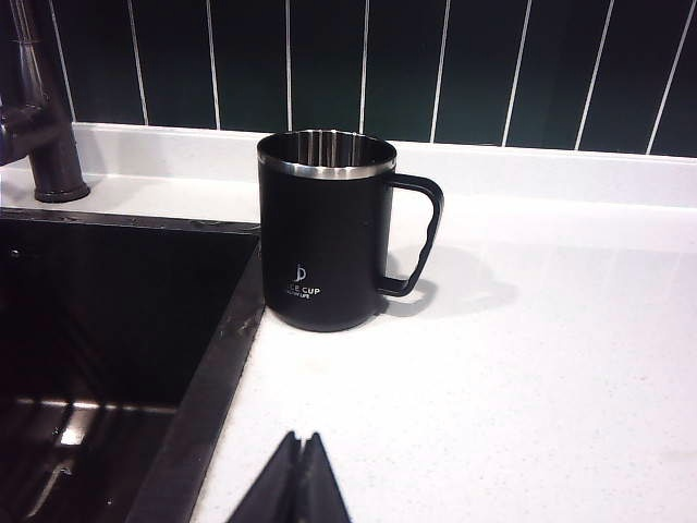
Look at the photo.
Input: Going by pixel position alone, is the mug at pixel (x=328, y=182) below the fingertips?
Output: No.
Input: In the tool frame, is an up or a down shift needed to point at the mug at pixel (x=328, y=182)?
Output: Down.
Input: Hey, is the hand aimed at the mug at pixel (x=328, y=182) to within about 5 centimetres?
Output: Yes.
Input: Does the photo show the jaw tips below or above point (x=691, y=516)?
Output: Above.
